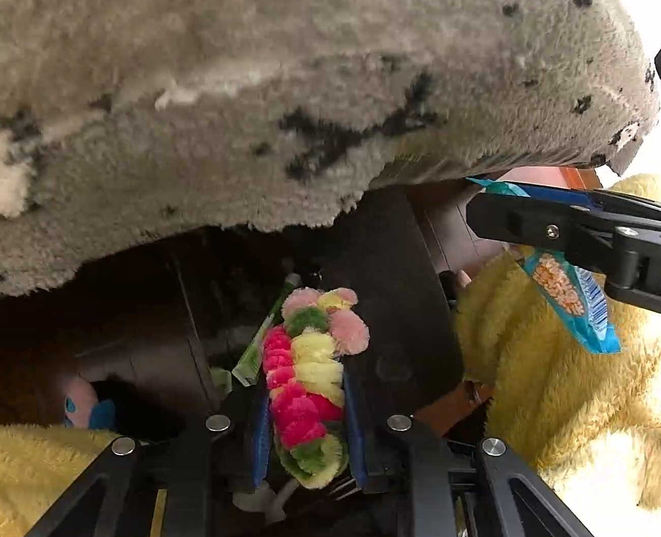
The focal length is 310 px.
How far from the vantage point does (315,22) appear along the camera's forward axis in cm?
7.4

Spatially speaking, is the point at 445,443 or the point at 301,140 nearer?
the point at 445,443

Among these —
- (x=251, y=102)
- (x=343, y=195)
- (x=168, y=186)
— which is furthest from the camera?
(x=343, y=195)

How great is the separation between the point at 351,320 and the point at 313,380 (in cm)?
3.0

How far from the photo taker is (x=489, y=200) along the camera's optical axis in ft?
0.361

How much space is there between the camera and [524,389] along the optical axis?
0.202 metres

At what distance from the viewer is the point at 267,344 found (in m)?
0.109

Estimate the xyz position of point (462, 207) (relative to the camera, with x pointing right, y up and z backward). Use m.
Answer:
(0.272, 0.127, -0.599)

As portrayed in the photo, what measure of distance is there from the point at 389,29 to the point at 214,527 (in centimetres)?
14.8

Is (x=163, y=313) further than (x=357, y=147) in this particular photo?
Yes

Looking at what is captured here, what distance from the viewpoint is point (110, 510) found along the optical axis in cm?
3.7

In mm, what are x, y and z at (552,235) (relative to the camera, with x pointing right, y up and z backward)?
(80, 13, -92)

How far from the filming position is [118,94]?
0.066 meters

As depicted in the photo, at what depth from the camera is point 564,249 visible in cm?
8.8

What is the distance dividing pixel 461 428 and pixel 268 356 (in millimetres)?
236

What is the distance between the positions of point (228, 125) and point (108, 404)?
32.9 cm

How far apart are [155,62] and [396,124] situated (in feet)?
0.370

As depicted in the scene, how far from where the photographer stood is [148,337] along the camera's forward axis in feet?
1.176

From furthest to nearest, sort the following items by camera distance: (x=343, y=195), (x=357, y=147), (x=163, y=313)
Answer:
1. (x=163, y=313)
2. (x=343, y=195)
3. (x=357, y=147)

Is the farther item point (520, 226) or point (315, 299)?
point (315, 299)

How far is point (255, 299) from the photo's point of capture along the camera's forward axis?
0.361 meters

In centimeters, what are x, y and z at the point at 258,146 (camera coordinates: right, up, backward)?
(-2.9, 5.1, -12.2)

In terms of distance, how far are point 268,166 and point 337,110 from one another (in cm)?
4.1
